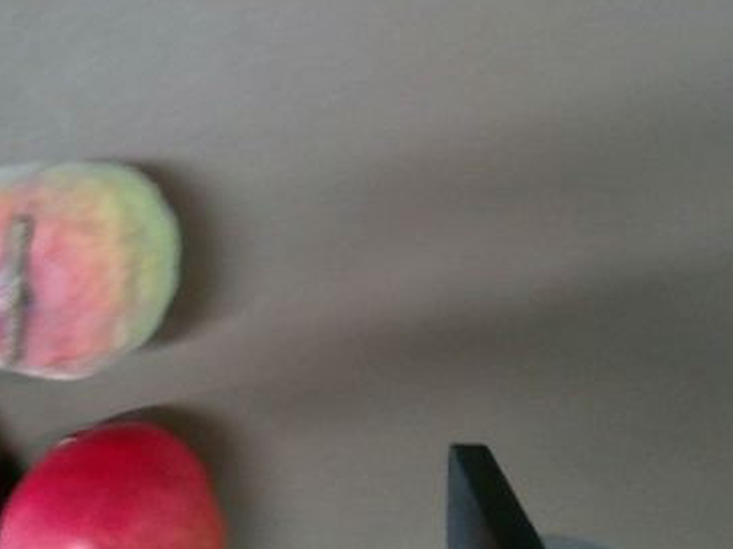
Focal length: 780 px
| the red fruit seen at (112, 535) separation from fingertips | 0.11 m. |
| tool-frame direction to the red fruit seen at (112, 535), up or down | Down. |
